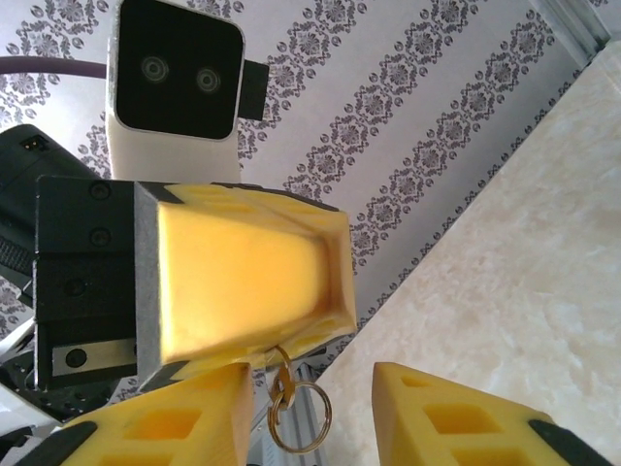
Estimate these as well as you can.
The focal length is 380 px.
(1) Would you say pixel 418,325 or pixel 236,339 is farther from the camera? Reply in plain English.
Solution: pixel 418,325
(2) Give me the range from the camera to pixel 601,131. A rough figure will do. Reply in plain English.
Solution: Looks like 47 centimeters.
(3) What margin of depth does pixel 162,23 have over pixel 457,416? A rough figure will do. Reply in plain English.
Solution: Pixel 162,23 sits 5 centimeters further back.
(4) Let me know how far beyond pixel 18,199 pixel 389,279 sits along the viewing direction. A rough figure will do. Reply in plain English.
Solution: Pixel 389,279 is farther by 52 centimeters.
